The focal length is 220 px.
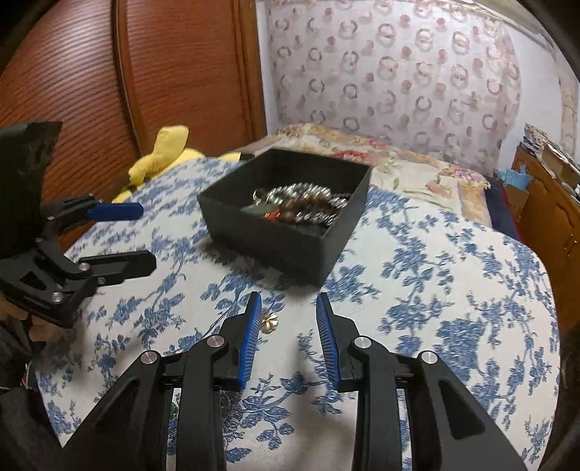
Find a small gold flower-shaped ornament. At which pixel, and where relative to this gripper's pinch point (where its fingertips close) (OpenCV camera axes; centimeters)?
(269, 321), offset (-1.5, 2.1, 3.2)

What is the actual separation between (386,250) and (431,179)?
0.945m

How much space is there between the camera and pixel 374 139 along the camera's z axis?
69.78 inches

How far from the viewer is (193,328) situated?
0.521ft

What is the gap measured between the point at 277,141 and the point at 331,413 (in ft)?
4.130

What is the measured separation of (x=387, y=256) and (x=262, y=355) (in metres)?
0.141

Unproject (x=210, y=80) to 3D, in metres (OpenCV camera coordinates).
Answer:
(-0.396, -0.827, 0.851)

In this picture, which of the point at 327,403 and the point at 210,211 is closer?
the point at 327,403

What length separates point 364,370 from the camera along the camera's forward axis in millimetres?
65

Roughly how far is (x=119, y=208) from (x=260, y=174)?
0.167 m

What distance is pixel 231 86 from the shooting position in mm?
987

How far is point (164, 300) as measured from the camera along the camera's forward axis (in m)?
0.178

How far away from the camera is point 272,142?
115.6cm

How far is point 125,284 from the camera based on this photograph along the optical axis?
19.4 centimetres

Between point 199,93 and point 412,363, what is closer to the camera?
point 412,363

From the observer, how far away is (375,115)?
1.622 m

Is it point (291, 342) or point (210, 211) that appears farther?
point (210, 211)

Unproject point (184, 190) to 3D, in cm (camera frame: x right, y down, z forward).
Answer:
(-16.9, -8.8, 32.7)
